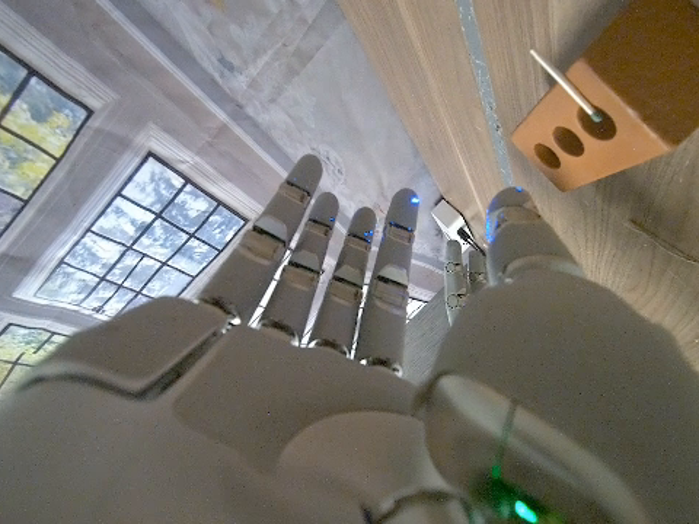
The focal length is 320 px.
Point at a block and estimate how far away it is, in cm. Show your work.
Pixel: (632, 89)
Opposite edges: (599, 34), (661, 153)
Apparent size = √((661 − 599)² + (153 − 34)²) = 134 px
Physical size ≈ 5.4 cm
Distance = focal length × physical size / apparent size = 320 × 5.4 / 134 = 12.9 cm
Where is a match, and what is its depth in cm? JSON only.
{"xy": [567, 88], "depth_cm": 15.4}
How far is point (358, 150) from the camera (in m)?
0.591
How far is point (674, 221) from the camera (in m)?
0.228
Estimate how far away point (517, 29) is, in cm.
21.3
